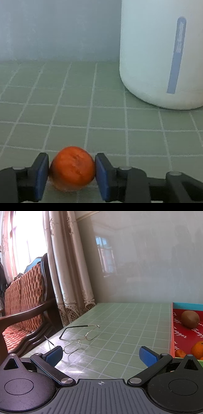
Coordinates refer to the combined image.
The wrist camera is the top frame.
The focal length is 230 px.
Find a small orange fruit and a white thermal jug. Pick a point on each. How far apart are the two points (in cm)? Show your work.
Small orange fruit: pixel (72, 172), depth ≈ 12.5 cm
White thermal jug: pixel (177, 15), depth ≈ 17.5 cm
Gap in the image plane ≈ 14.8 cm
Depth gap = 17.5 - 12.5 = 5.0 cm
Distance = √(gap in the image plane² + depth gap²) = √(14.8² + 5.0²) = 15.6 cm
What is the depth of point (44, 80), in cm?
29.5
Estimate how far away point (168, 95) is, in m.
0.216
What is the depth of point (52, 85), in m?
0.284
